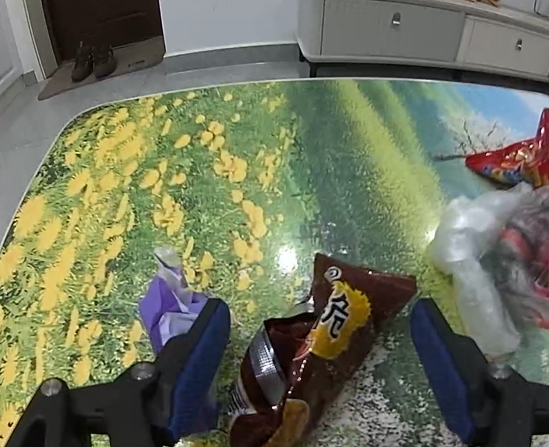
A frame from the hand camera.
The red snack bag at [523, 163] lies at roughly 17cm from the camera.
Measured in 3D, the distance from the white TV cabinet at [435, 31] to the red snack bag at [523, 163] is 120cm.
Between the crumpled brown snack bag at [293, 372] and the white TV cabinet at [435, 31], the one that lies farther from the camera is the white TV cabinet.
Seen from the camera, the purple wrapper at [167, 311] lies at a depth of 12cm.
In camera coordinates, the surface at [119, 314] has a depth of 16cm.
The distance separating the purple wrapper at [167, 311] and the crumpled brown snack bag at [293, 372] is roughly 5cm.
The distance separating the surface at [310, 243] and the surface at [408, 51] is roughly 125cm.
